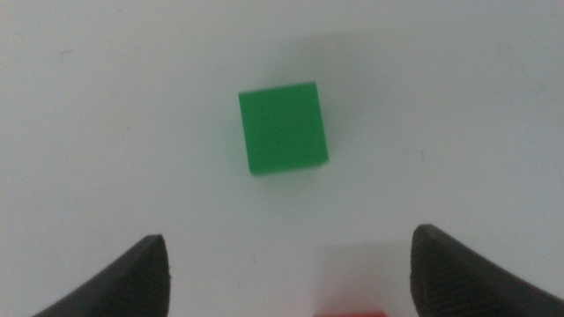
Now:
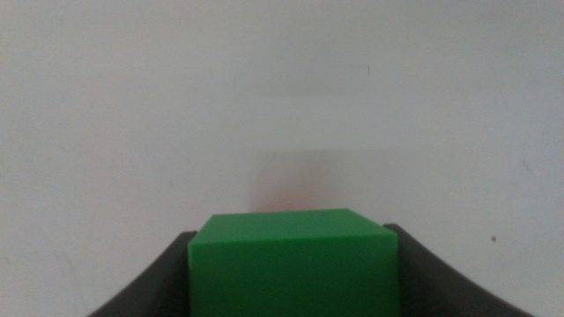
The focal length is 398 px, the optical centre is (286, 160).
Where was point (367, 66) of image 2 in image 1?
[429, 154]
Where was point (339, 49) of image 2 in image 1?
[400, 139]
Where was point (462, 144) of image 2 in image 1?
[529, 228]
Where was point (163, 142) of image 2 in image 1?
[237, 239]
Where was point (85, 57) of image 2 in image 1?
[161, 162]
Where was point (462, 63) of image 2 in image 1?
[524, 146]
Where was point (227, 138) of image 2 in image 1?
[297, 233]
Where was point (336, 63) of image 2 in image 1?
[397, 153]
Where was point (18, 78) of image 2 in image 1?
[101, 185]
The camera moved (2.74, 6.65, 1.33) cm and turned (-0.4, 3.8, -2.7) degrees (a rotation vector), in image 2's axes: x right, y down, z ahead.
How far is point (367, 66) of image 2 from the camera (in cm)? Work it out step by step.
In image 1: (429, 154)
Lens distortion: small
With the camera's turn undone = (429, 154) rotated by (0.4, -3.8, 2.7) degrees = (400, 157)
Shift in y = 157 - 66 = 91 px
Pixels from centre = 157 - 160 = -3 px
Depth = (focal length * move down - pixels from centre * move ahead) / shift = (398 * 6.65 - (-3) * 1.33) / 91 = (2646.7 - (-3.99)) / 91 = 2650.69 / 91 = 29.1 cm
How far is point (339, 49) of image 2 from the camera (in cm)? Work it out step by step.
In image 1: (400, 139)
Lens distortion: small
With the camera's turn undone = (400, 139) rotated by (0.4, -3.8, 2.7) degrees = (373, 141)
Shift in y = 141 - 49 = 92 px
Pixels from centre = 141 - 160 = -19 px
Depth = (focal length * move down - pixels from centre * move ahead) / shift = (398 * 6.65 - (-19) * 1.33) / 92 = (2646.7 - (-25.27)) / 92 = 2671.97 / 92 = 29.0 cm
